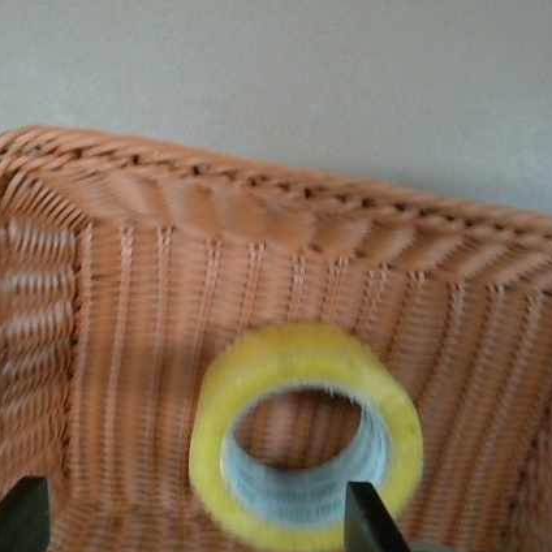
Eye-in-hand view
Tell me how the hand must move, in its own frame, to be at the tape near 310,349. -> 4.8 cm to the right, 4.1 cm up and 7.7 cm forward.
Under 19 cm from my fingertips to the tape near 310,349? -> Yes.
